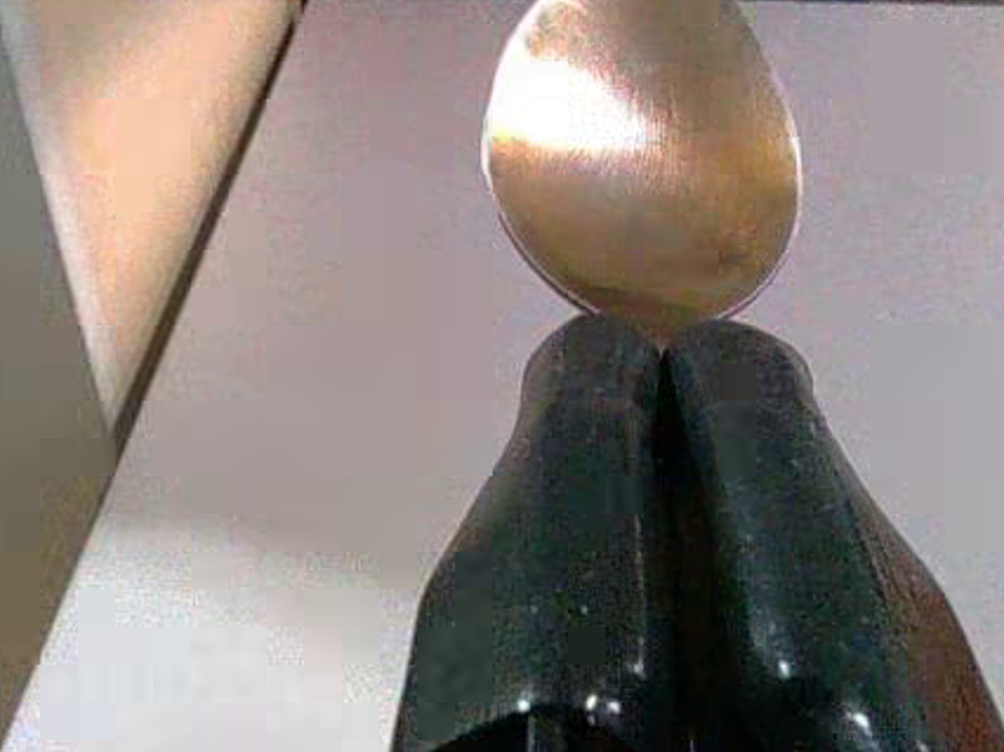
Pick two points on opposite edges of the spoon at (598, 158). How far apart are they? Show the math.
True size ≈ 4.3 cm
Edges: (496, 203), (777, 82)
Apparent size = √((777 − 496)² + (203 − 82)²) = 306 px
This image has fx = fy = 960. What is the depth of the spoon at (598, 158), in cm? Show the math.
Distance = focal length × true size ÷ apparent size = 960 × 4.3 ÷ 306 = 13.5 cm
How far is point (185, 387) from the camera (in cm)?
27.1
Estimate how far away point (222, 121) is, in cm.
45.2
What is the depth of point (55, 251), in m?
0.242
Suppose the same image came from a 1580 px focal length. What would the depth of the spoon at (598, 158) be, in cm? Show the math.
Distance = focal length × true size ÷ apparent size = 1580 × 4.3 ÷ 306 = 22.2 cm
